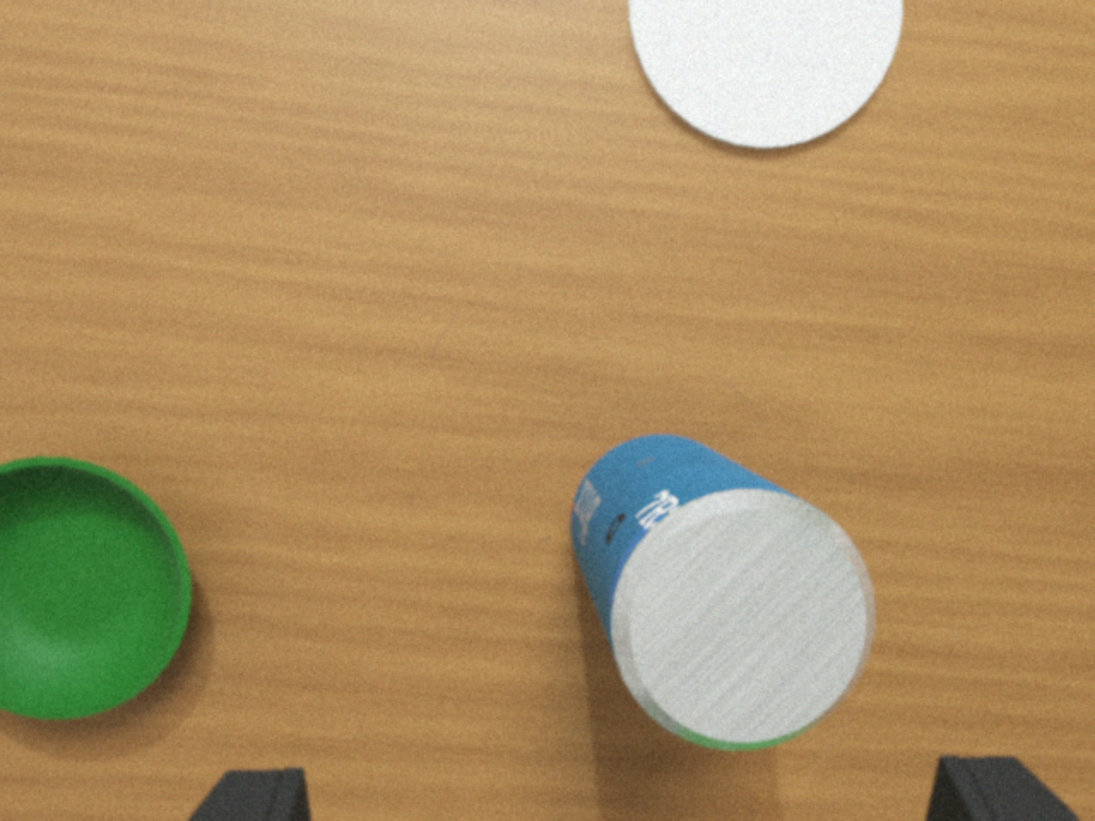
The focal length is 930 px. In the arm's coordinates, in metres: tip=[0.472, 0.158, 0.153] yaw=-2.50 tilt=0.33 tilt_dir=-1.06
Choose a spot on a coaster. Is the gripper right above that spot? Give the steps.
Coaster: at (763, 62)
Going straight down, the gripper lands at: (529, 473)
Gap right in the picture ≈ 0.085 m
Gap up in the picture ≈ 0.146 m
Picture right, in the arm's axes = (cos(yaw), sin(yaw)) = (cos(-2.50), sin(-2.50)) = (-0.801, -0.598)
Picture up, in the arm's axes = (-sin(yaw), cos(yaw)) = (0.598, -0.801)
Move = gap right * picture right + gap up * picture up = 0.085 * (-0.801, -0.598) + 0.146 * (0.598, -0.801) = (0.019, -0.168) m
Target = tip + move = (0.472, 0.158) + (0.019, -0.168) = (0.491, -0.010) m
Length of the move = sqrt(0.019^2 + (-0.168)^2) = 0.169 m
Lined up (within 0.02 m)? 0.169 >= 0.02, so no
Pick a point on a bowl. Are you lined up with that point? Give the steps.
Bowl: at (84, 589)
Going straight down, the gripper lands at: (529, 473)
Gap right in the picture ≈ -0.158 m
Gap up in the picture ≈ -0.038 m
Picture right, in the arm's axes = (cos(yaw), sin(yaw)) = (cos(-2.50), sin(-2.50)) = (-0.801, -0.598)
Picture up, in the arm's axes = (-sin(yaw), cos(yaw)) = (0.598, -0.801)
Move = gap right * picture right + gap up * picture up = -0.158 * (-0.801, -0.598) + (-0.038) * (0.598, -0.801) = (0.104, 0.125) m
Target = tip + move = (0.472, 0.158) + (0.104, 0.125) = (0.576, 0.283) m
Length of the move = sqrt(0.104^2 + 0.125^2) = 0.163 m
Lined up (within 0.02 m)? 0.163 >= 0.02, so no
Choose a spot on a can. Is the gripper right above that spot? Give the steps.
Can: at (721, 594)
Going straight down, the gripper lands at: (529, 473)
Gap right in the picture ≈ 0.041 m
Gap up in the picture ≈ -0.011 m
Picture right, in the arm's axes = (cos(yaw), sin(yaw)) = (cos(-2.50), sin(-2.50)) = (-0.801, -0.598)
Picture up, in the arm's axes = (-sin(yaw), cos(yaw)) = (0.598, -0.801)
Move = gap right * picture right + gap up * picture up = 0.041 * (-0.801, -0.598) + (-0.011) * (0.598, -0.801) = (-0.039, -0.016) m
Target = tip + move = (0.472, 0.158) + (-0.039, -0.016) = (0.433, 0.142) m
Length of the move = sqrt((-0.039)^2 + (-0.016)^2) = 0.042 m
Lined up (within 0.02 m)? 0.042 >= 0.02, so no
